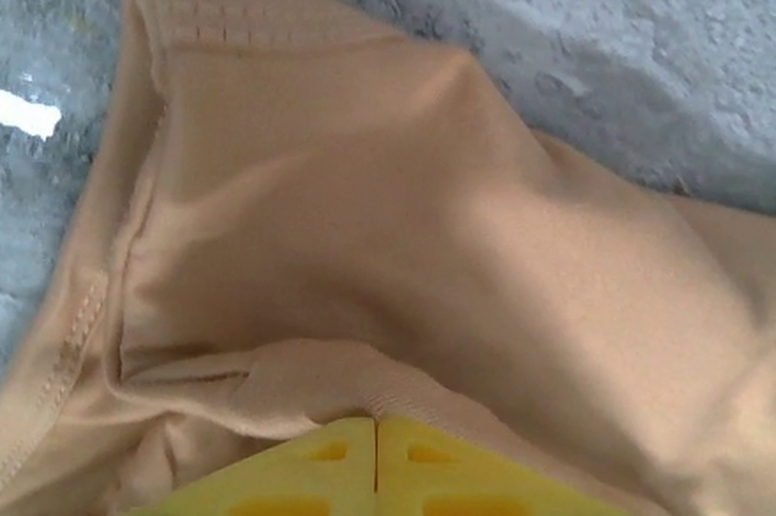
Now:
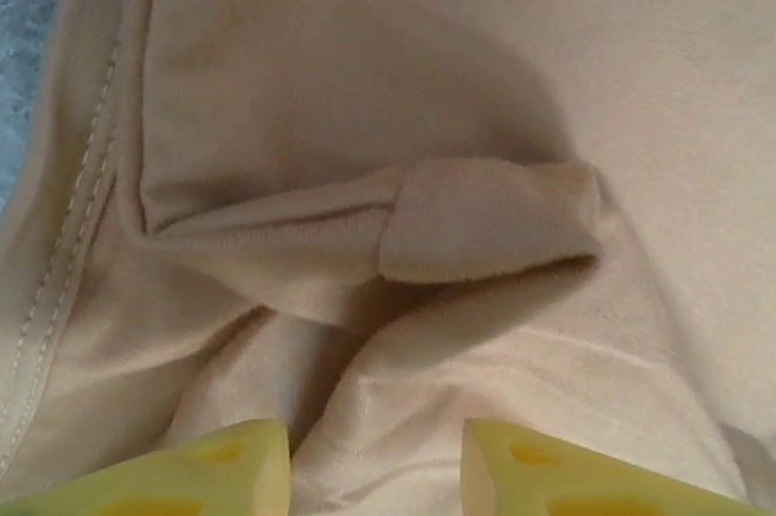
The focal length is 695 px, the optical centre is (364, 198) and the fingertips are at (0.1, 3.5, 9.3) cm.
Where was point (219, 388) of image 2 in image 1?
[172, 432]
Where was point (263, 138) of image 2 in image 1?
[210, 316]
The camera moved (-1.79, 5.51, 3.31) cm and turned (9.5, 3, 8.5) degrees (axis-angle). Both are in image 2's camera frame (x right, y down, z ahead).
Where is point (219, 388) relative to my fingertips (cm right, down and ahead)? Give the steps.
Same point in image 1: (172, 432)
Lens distortion: small
With the camera's turn undone = (172, 432) rotated by (-9.5, -3, -8.5) degrees = (165, 606)
Shift in y = 606 - 388 = 218 px
Pixels from centre = 606 - 198 = 408 px
Depth = (focal length * move down - pixels from centre * move ahead) / shift = (695 * 5.51 - 408 * 3.31) / 218 = (3829.45 - 1350.48) / 218 = 2478.97 / 218 = 11.4 cm
Right of the camera = (x - centre x) * depth / focal length = (219 - 364) * 11.4 / 695 = -2.4 cm
Down from the camera = (y - centre y) * depth / focal length = (388 - 198) * 11.4 / 695 = 3.1 cm
Offset = (right, down, depth) - fingertips = (-2.4, 3.1, 11.4) - (0.1, 3.5, 9.3) = (-2.5, -0.4, 2.1) cm
Would the fingertips close on that exact spot? no
